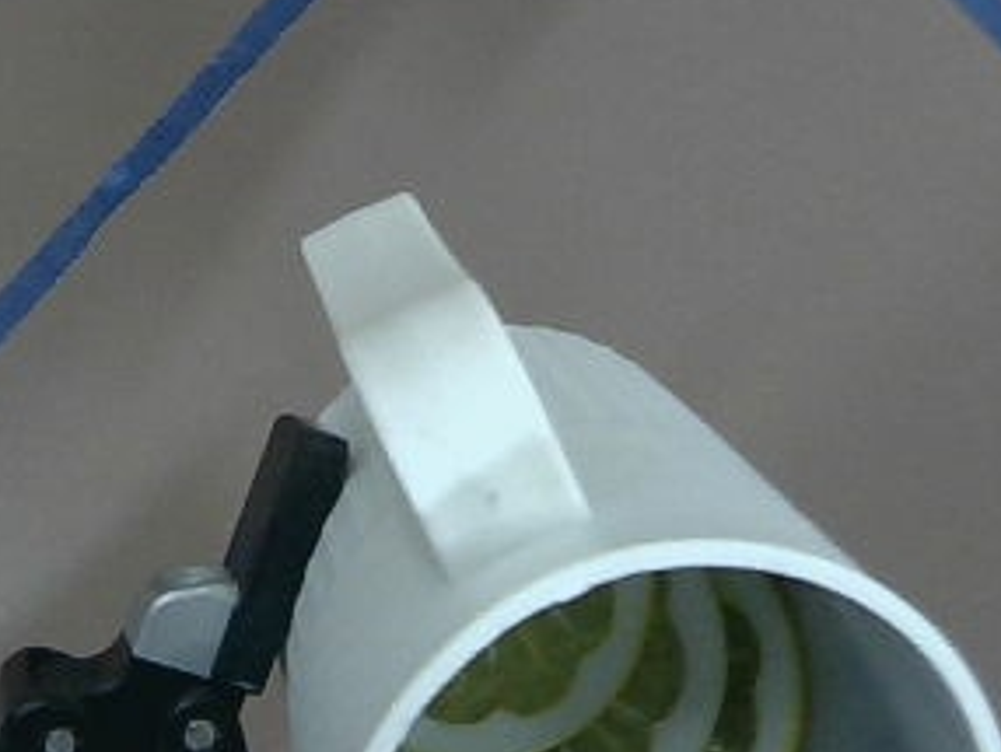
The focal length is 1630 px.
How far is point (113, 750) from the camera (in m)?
0.243
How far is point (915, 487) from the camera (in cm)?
50.3
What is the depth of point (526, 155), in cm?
45.6
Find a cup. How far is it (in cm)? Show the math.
Pixel: (530, 473)
Opposite edges: (306, 589), (887, 589)
Size in the image = 887 − 306 = 581 px
True size ≈ 8.1 cm
Distance from the camera = focal length × true size ÷ size in the image = 1630 × 8.1 ÷ 581 = 22.7 cm
